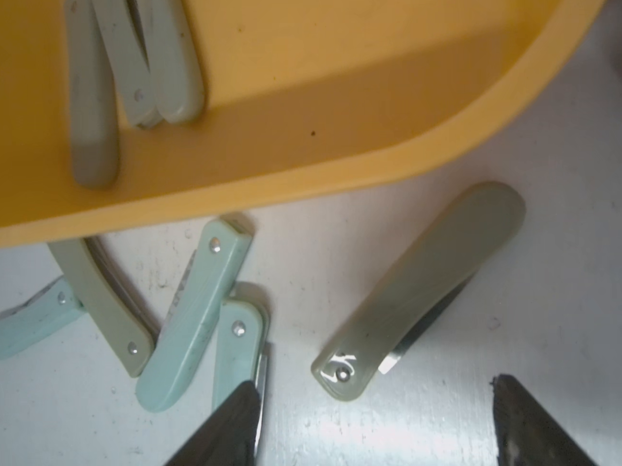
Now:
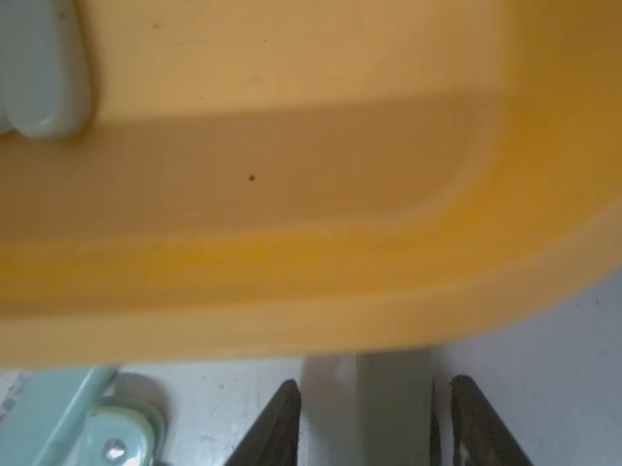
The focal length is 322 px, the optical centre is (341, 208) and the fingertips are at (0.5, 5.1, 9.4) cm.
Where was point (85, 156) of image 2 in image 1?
[204, 133]
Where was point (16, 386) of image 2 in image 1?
[180, 285]
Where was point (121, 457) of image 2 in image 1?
[243, 333]
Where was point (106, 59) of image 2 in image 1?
[207, 56]
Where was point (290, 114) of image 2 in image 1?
[339, 76]
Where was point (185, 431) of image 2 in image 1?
[281, 321]
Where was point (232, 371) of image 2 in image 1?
[309, 277]
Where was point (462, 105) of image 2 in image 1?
[479, 42]
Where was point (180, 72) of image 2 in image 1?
[257, 57]
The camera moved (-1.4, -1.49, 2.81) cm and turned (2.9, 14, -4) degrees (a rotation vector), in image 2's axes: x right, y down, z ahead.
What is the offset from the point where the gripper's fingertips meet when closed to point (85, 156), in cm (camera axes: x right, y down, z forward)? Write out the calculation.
Match in image 1: (204, 133)
Lens distortion: small, but non-square pixels can throw off triangulation
Depth by eye ≈ 10.5 cm
Right of the camera = (x − centre x) × depth / focal length = (85 − 341) × 10.5 / 322 = -8.3 cm
Down from the camera = (y − centre y) × depth / focal length = (156 − 208) × 10.5 / 322 = -1.7 cm
Offset = (right, down, depth) − fingertips = (-8.3, -1.7, 10.5) − (0.5, 5.1, 9.4) = (-8.8, -6.8, 1.1) cm
Between the fingers? no
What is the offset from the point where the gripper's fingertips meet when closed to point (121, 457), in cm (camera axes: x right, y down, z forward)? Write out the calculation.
Match in image 1: (243, 333)
Lens distortion: small
With the camera's turn undone = (243, 333) rotated by (-2.9, -14, 4) degrees = (134, 357)
Parallax in y = 357 − 457 = -100 px
Pixels from centre = 357 − 208 = 149 px
Depth = (focal length × move down − pixels from centre × move ahead) / parallax = (322 × (-1.49) − 149 × 2.81) / (-100) = (-479.78 − 418.69) / (-100) = -898.47 / (-100) = 9.0 cm
Right of the camera ≈ -6.2 cm
Down from the camera ≈ 6.5 cm
Offset = (right, down, depth) − fingertips = (-6.2, 6.5, 9.0) − (0.5, 5.1, 9.4) = (-6.7, 1.4, -0.4) cm
Between the fingers? no
